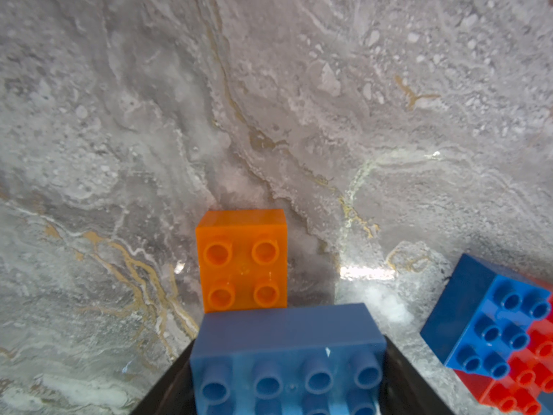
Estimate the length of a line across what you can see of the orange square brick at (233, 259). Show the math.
True size ≈ 3.1 cm
Endpoints: (199, 262), (286, 256)
Apparent size = √((286 - 199)² + (262 - 256)²) = 87 px
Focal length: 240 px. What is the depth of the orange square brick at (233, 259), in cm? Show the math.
Distance = focal length · true size / apparent size = 240 · 3.1 / 87 = 8.6 cm
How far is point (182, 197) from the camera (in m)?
0.098
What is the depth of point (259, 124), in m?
0.094
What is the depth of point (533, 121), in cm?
10.5
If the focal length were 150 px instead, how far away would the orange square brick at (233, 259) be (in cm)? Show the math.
Distance = focal length · true size / apparent size = 150 · 3.1 / 87 = 5.3 cm
